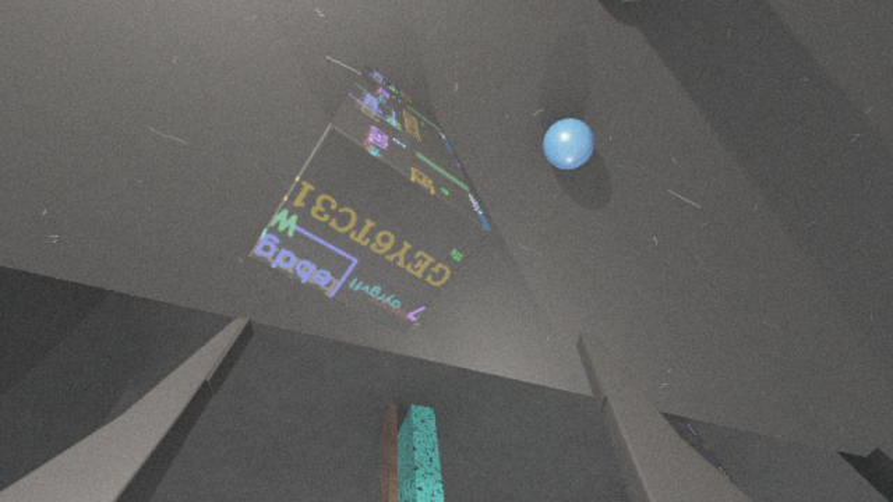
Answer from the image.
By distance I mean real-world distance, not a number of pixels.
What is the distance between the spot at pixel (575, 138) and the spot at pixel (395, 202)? 9.8 inches
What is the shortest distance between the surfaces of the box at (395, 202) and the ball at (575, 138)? 3.7 inches
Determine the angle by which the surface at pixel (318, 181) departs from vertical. 90°
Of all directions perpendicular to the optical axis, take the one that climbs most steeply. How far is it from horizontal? 28°
